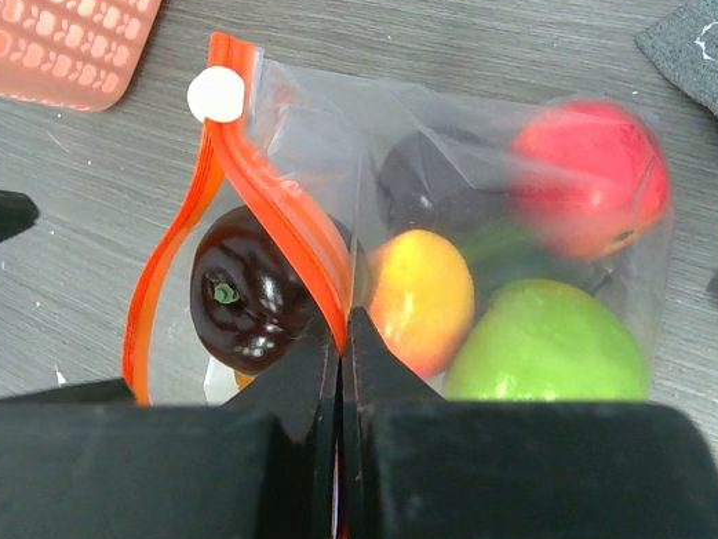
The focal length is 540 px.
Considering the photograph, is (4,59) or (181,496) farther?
(4,59)

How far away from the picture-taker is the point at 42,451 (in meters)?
0.03

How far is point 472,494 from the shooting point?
0.103ft

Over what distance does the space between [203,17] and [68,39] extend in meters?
0.10

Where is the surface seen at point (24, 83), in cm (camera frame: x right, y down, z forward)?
(-21.8, -12.1, 34.1)

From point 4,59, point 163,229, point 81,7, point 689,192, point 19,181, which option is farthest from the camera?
point 19,181

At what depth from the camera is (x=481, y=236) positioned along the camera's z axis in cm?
31.4

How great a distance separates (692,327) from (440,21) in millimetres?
236

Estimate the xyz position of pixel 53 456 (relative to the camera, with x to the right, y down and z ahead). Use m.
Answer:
(-0.018, 0.011, 0.032)

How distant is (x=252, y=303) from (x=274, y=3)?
298mm

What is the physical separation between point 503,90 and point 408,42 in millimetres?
71

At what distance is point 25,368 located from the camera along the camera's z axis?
0.48 metres

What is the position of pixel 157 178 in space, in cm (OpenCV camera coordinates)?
(-16.0, -7.2, 42.4)

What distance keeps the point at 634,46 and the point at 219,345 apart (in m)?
0.28

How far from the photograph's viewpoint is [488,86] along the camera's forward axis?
1.095 ft

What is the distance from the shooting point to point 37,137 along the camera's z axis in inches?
18.51

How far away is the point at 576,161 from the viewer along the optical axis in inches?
12.29

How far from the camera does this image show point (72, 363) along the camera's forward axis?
1.517 feet

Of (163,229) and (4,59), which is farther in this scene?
(163,229)

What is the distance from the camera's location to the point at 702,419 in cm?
30.0

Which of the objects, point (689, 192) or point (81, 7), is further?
point (81, 7)

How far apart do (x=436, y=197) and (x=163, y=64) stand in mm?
252

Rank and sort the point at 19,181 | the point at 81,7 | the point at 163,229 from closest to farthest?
1. the point at 81,7
2. the point at 163,229
3. the point at 19,181
